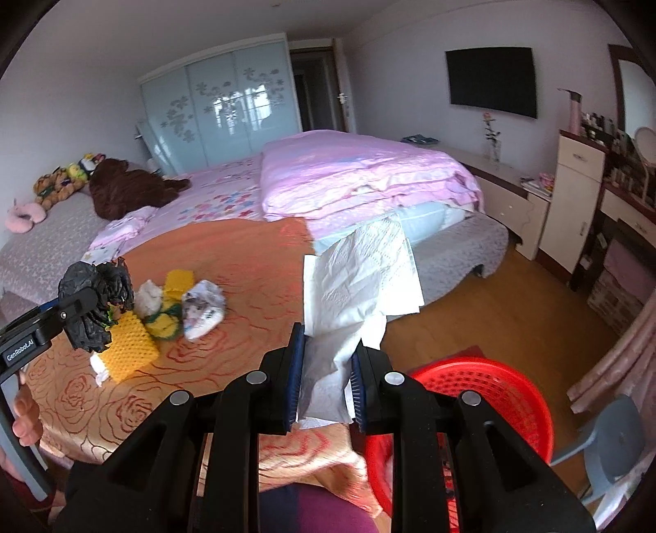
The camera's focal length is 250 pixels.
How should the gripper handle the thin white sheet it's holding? Keep a light, steady grip and move slowly so the thin sheet doesn't tear or slip.
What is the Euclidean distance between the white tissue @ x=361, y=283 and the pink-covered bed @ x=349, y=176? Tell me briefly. The 3D distance between the white tissue @ x=361, y=283 and the pink-covered bed @ x=349, y=176 comes to 76.2 centimetres.
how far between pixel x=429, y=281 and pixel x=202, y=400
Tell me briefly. Pixel x=202, y=400 lies at a distance from pixel x=429, y=281 of about 95.6 centimetres.
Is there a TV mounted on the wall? Yes, a black flat-screen TV is mounted on the wall.
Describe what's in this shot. A fisheye view of a bedroom where a black gripper holds a crumpled white sheet near a red basket, with a bed, stuffed toys, a wardrobe and a wall-mounted TV in the background.
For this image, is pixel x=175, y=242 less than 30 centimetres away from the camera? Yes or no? no
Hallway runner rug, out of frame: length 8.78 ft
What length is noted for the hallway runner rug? The hallway runner rug is noted as 8.78 ft long.
